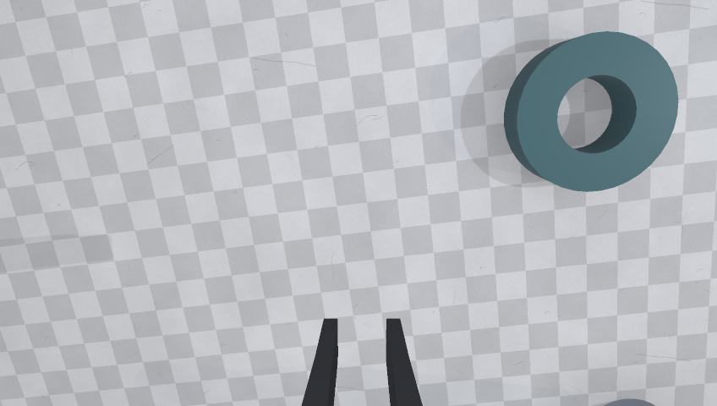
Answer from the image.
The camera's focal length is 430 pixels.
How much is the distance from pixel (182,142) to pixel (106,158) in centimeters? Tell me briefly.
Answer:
Just about 4 centimeters.
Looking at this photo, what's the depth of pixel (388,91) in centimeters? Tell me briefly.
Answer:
20 centimeters, roughly.
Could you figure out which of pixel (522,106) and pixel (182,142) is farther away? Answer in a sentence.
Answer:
That would be pixel (182,142).
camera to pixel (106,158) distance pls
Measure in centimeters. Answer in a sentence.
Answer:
Its depth is about 21 centimeters.
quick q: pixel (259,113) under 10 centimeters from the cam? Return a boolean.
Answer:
False
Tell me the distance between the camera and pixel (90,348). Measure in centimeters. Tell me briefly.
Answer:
Estimated at 23 centimeters.
